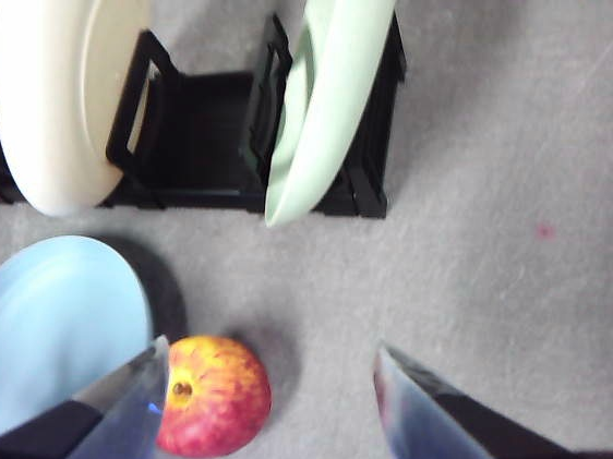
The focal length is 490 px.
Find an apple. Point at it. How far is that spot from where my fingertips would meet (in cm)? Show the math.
Where the fingertips would meet: pixel (272, 354), depth ≈ 13.4 cm
Apple: pixel (212, 395), depth ≈ 26.5 cm
Forward = object depth - fingertip depth = 26.5 - 13.4 = 13.1 cm
Right of the fingertips ≈ -3.2 cm
Down from the fingertips ≈ 4.7 cm
Total distance = sqrt(forward^2 + right^2 + down^2) = sqrt(13.1^2 + (-3.2)^2 + 4.7^2) = 14.3 cm
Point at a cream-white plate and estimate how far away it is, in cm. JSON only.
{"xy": [62, 98], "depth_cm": 26.2}
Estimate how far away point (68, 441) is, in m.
0.083
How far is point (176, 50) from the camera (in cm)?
45.0
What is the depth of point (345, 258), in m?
0.330
